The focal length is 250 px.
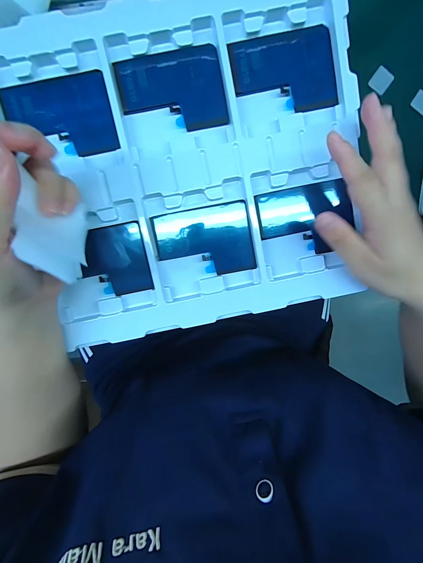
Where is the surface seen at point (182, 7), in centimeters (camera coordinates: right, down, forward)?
(-2.4, -22.8, 21.1)

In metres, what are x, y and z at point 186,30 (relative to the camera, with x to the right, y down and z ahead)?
(-0.021, -0.213, 0.215)

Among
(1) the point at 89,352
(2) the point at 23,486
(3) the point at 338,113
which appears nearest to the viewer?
(2) the point at 23,486

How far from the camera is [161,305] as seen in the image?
0.792 ft

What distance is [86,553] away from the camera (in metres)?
0.140

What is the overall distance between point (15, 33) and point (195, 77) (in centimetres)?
14.6

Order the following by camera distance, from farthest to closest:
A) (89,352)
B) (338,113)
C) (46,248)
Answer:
(89,352) > (338,113) > (46,248)

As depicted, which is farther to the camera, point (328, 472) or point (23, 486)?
point (23, 486)

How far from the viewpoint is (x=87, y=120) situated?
0.221 meters

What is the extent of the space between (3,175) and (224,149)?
0.165 m

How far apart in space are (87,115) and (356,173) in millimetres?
228

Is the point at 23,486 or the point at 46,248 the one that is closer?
the point at 46,248

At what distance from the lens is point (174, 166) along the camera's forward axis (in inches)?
8.89

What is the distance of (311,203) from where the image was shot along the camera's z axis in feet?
0.900

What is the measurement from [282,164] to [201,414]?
22.9 cm

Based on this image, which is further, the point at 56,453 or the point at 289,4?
the point at 56,453

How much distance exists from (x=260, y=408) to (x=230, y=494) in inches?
2.58

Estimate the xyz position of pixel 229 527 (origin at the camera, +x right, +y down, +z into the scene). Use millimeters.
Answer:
(11, 145, 150)

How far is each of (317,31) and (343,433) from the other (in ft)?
1.101

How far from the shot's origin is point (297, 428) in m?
0.196

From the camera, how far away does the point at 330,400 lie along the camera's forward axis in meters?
0.215

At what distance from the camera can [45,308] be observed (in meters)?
0.203

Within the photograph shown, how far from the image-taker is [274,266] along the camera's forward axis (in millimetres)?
254
